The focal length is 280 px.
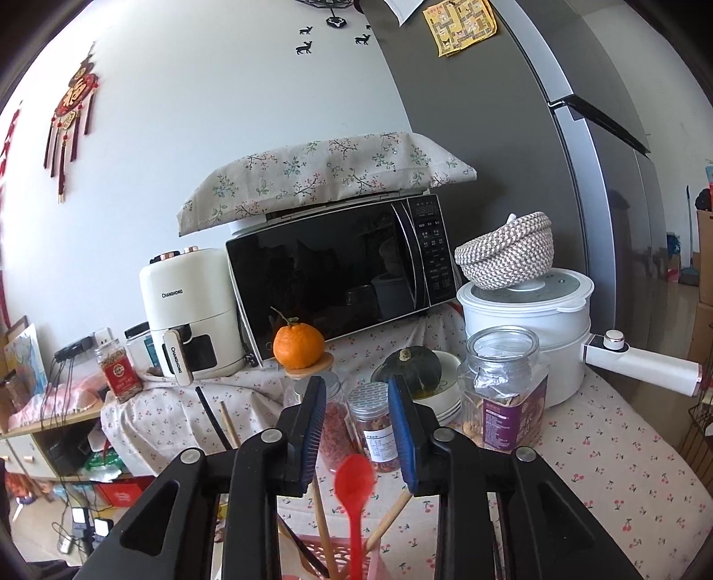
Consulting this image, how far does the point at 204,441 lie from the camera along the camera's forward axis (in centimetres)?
48.6

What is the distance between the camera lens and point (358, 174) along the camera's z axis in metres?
0.476

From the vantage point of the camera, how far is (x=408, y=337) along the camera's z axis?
625 millimetres

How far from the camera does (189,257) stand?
1.609 feet

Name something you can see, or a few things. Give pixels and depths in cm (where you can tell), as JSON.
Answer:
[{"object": "microwave", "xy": [339, 284], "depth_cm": 52.7}, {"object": "holder", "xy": [377, 565]}, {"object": "air fryer", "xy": [189, 312], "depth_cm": 50.0}, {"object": "white pot", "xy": [530, 321], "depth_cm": 29.8}, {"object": "red spoon", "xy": [355, 482]}]

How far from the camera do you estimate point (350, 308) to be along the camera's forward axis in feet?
1.785

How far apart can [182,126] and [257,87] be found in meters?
0.283

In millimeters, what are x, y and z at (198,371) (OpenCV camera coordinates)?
(-350, 127, 521)

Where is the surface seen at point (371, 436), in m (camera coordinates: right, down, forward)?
(0.016, 0.149, 0.312)

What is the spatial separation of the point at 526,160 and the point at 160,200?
1014mm

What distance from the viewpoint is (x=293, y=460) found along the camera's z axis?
70mm

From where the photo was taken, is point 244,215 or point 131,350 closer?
point 244,215

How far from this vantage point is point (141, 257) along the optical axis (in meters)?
0.664

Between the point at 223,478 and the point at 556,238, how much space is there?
2.078ft

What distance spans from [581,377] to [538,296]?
0.162 metres

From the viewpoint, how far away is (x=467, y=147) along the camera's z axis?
0.593m

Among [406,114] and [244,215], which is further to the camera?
[406,114]

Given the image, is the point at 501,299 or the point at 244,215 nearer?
the point at 501,299
